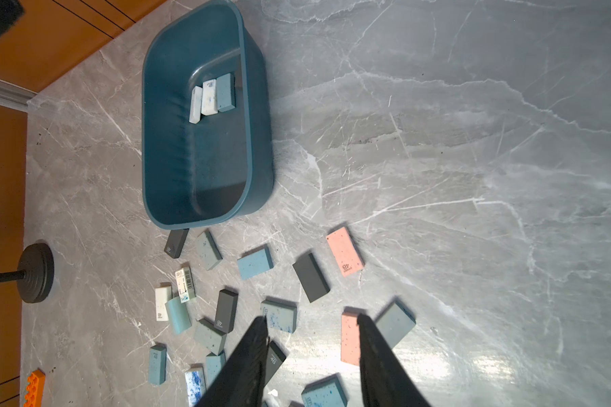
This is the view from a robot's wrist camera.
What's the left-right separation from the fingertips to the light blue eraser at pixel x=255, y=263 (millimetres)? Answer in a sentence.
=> The TCP must translate sideways to align with the light blue eraser at pixel x=255, y=263, by 73 millimetres left.
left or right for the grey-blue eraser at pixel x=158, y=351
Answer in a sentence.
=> Aligning the TCP with the grey-blue eraser at pixel x=158, y=351 requires a shift to the left.
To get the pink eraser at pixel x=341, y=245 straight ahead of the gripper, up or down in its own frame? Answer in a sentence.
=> In the gripper frame, the vertical direction toward the pink eraser at pixel x=341, y=245 is down.
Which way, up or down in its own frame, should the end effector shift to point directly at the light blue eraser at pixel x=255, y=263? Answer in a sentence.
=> For pointing at the light blue eraser at pixel x=255, y=263, the required vertical shift in the gripper's own frame is down.
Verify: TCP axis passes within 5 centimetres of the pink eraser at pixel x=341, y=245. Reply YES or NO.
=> NO.
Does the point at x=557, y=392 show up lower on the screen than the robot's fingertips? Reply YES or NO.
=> YES.
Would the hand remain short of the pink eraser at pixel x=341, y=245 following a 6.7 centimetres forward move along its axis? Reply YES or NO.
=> YES.
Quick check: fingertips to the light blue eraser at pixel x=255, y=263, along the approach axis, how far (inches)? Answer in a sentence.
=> In the gripper's forward direction, the gap from the tips to the light blue eraser at pixel x=255, y=263 measures 6.2 inches.
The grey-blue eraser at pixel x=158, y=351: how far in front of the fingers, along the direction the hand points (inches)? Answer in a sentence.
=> The axial distance from the jaws to the grey-blue eraser at pixel x=158, y=351 is 5.5 inches.
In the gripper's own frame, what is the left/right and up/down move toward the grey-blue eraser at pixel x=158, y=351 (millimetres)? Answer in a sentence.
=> Aligning the claw with the grey-blue eraser at pixel x=158, y=351 in the gripper's own frame takes 227 millimetres left and 246 millimetres down.
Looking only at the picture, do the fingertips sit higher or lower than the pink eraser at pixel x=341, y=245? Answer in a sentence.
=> The fingertips are lower in the picture.
